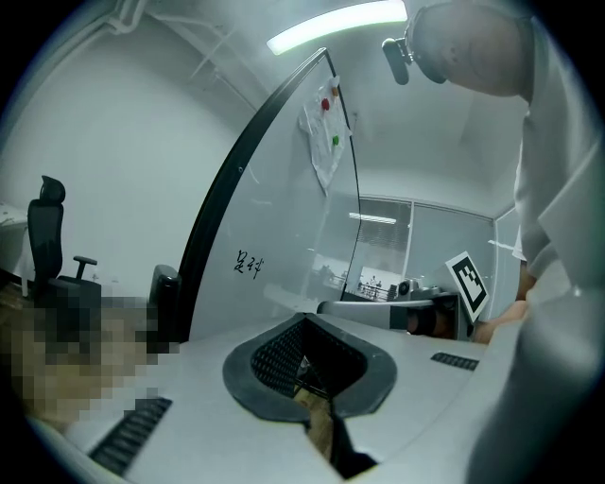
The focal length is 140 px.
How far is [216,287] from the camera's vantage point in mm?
137

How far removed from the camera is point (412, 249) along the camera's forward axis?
4.994ft

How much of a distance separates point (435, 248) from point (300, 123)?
207.3cm

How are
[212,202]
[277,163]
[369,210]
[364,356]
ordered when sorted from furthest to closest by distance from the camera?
[369,210]
[277,163]
[212,202]
[364,356]

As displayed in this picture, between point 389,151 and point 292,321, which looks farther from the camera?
point 389,151

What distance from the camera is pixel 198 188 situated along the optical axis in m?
1.50

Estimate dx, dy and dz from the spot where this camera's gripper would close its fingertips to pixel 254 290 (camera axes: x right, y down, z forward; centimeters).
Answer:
(-7.5, 1.4, 8.4)

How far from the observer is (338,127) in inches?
13.72

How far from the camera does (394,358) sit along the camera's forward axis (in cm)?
4.4

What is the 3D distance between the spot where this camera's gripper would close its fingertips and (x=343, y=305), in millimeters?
29

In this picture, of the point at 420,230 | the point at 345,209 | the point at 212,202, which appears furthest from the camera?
the point at 420,230

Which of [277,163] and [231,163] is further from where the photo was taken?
[277,163]

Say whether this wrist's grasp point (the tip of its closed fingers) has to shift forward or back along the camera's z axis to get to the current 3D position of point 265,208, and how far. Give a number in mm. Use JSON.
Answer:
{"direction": "forward", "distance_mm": 70}

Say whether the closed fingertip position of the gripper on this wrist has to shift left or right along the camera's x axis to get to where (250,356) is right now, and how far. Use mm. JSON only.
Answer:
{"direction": "left", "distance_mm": 30}

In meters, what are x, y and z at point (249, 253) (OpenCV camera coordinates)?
(-0.066, 0.013, 0.171)

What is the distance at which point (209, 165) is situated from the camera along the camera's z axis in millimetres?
1549

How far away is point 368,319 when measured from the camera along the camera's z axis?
10.8 centimetres

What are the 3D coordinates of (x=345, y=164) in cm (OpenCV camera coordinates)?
(15.8, -29.0, 46.7)

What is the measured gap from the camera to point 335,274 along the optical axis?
678 millimetres

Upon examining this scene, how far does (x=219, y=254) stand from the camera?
13.4cm

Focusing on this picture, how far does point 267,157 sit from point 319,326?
0.19 m

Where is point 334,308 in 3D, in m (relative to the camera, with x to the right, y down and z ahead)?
(0.028, 0.057, 0.117)

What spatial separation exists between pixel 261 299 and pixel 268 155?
0.21m

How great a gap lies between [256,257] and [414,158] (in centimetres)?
273.5

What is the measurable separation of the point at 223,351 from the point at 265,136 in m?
0.20

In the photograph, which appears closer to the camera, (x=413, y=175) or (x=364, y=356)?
(x=364, y=356)

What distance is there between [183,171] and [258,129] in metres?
1.93
